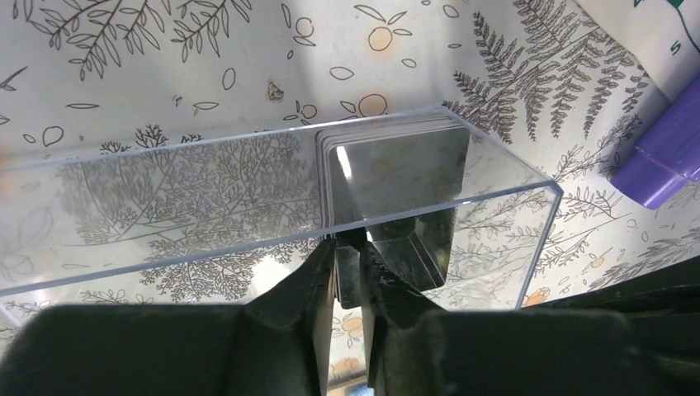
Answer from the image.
Input: Whether the purple marker is to the gripper's right. (Y/N)
Output: Y.
Input: Forward distance along the gripper's pointing direction, fingertips to the purple marker, in millimetres? Roughly is fine. Write numbers in words.
Output: Thirty-eight millimetres.
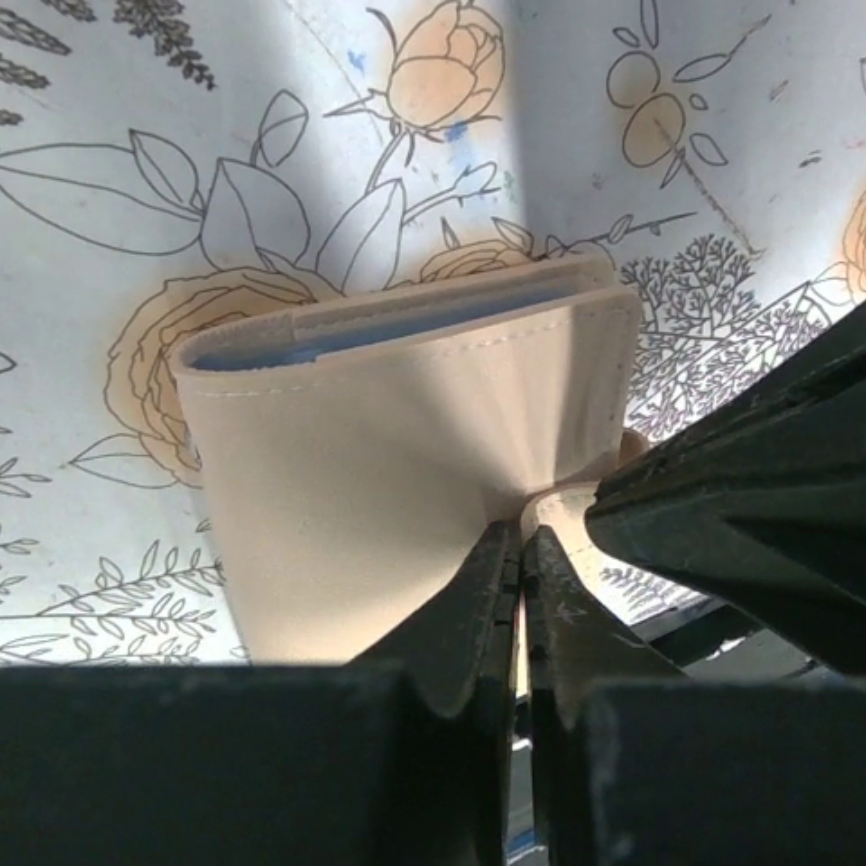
Input: Whether the card holder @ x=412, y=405 is to the gripper's right. (Y/N)
Output: N.
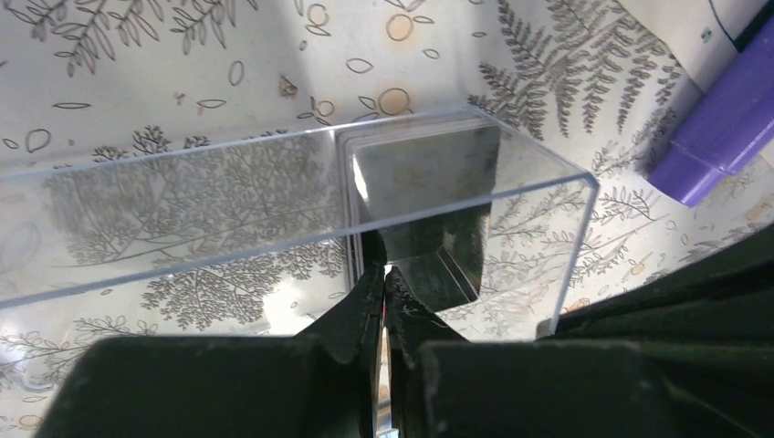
Input: Whether the purple marker is to the gripper's right. (Y/N)
Output: Y.
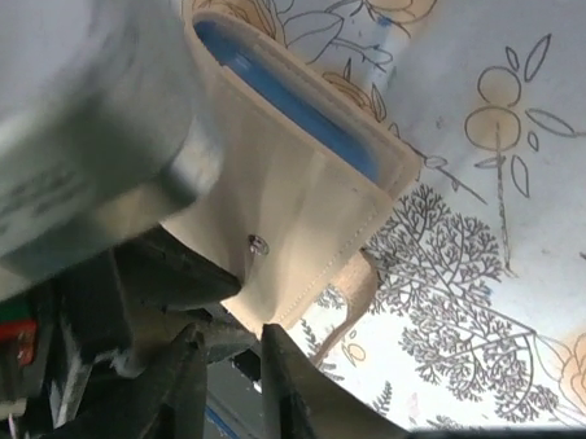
Input: Whether the card holder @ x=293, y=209 is to the gripper's right. (Y/N)
Output: Y.
